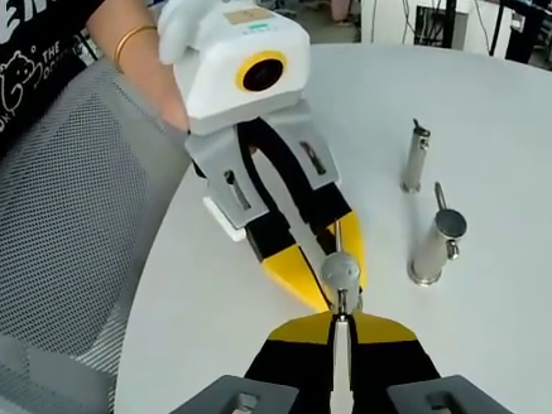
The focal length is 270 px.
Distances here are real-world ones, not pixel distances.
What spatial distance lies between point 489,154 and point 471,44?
6.456 ft

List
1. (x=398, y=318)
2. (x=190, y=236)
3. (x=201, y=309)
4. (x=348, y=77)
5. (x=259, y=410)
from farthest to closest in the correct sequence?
(x=348, y=77) → (x=190, y=236) → (x=201, y=309) → (x=398, y=318) → (x=259, y=410)

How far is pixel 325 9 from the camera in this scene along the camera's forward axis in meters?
3.53

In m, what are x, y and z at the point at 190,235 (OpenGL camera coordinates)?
(-0.080, -0.026, -0.237)

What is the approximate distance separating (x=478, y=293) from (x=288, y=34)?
0.672 feet

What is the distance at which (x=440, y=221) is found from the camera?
0.398ft

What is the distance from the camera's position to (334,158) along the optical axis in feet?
0.85

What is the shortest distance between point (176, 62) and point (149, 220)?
225mm

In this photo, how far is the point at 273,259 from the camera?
0.14m

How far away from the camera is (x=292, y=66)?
125 millimetres

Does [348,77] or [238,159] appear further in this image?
[348,77]

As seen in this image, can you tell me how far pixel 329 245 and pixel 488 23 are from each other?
2.13m

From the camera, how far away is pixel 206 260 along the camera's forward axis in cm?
21.7

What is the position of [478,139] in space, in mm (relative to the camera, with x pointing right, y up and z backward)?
(226, 77, -234)

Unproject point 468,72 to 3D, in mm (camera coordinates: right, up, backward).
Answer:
(323, 237, -333)

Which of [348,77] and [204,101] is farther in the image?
[348,77]

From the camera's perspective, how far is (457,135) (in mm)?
244

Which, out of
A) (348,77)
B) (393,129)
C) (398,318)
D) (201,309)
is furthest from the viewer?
(348,77)

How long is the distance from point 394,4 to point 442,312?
1.94 metres

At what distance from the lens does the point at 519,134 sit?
22.4 cm

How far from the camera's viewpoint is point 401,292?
6.48 inches

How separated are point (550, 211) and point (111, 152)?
464 millimetres
